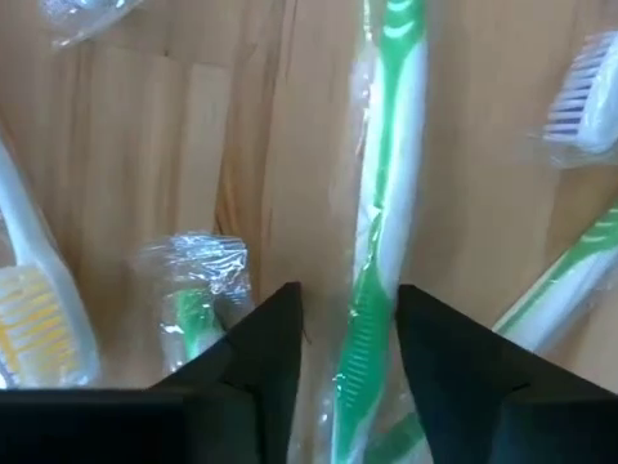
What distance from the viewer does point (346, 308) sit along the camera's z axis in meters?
0.10

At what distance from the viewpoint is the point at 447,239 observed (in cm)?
10.1

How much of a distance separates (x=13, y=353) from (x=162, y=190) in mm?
45

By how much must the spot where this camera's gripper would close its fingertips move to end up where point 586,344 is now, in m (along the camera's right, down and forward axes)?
(0.067, 0.011, 0.005)

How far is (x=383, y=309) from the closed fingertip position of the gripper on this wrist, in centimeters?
1.7

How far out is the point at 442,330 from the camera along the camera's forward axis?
0.250 ft

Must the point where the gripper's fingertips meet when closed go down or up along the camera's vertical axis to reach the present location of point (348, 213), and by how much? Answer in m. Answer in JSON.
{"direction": "up", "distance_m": 0.024}

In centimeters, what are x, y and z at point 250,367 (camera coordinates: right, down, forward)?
(-0.9, 2.1, 6.4)

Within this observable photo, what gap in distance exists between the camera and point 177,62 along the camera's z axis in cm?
8.4

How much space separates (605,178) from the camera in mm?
108

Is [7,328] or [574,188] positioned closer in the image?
[7,328]

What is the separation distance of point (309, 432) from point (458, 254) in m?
0.06

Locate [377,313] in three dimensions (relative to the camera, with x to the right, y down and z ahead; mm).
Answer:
(16, 18, 94)

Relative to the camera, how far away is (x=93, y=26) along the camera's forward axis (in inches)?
3.17

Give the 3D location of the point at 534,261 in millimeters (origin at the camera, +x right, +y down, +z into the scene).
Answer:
(58, 7, 106)

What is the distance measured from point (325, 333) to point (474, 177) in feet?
0.17

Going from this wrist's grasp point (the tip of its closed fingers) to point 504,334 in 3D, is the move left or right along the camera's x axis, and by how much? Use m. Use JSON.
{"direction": "right", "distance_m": 0.039}

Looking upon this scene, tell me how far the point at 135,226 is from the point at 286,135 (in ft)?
0.12

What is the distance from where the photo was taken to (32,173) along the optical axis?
8.1 cm

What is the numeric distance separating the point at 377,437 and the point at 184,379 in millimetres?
63

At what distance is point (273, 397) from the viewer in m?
0.07

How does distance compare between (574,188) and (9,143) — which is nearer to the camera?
(9,143)

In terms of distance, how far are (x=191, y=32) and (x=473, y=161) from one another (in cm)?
6.9

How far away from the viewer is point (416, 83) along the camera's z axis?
8.9 cm
